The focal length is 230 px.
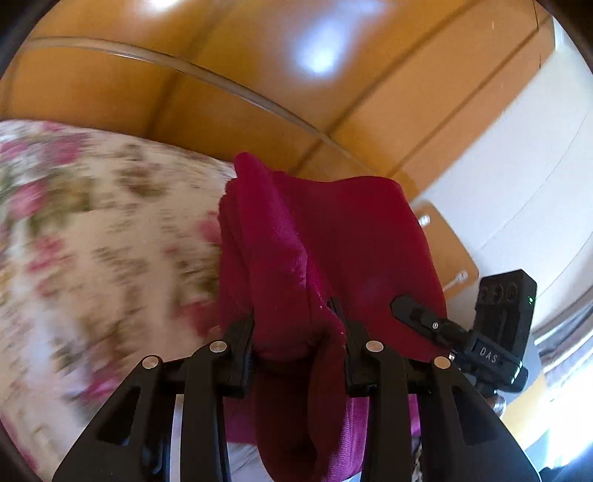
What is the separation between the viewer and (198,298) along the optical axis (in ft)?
0.712

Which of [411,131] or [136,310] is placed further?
[411,131]

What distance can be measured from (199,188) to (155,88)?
0.229m

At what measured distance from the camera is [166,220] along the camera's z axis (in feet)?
0.799

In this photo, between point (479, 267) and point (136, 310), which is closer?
point (136, 310)

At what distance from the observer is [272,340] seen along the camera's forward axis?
9.2 centimetres

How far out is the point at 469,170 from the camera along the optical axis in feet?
2.954

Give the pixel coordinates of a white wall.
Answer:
(519, 167)

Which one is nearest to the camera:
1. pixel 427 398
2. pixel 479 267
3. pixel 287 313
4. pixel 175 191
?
pixel 427 398

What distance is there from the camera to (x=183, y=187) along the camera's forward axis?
0.291 metres

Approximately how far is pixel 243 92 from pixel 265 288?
16.96 inches

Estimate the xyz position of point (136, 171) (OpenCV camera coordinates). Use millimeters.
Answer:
(-219, -105, 245)

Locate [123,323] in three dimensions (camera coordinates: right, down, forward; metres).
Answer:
(-0.149, 0.065, 0.148)

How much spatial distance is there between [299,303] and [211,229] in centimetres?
22.2

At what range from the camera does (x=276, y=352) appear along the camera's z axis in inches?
3.65

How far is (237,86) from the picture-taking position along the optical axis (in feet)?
1.162

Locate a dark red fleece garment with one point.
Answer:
(334, 241)

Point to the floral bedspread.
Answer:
[93,241]

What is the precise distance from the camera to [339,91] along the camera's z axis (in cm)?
44.1
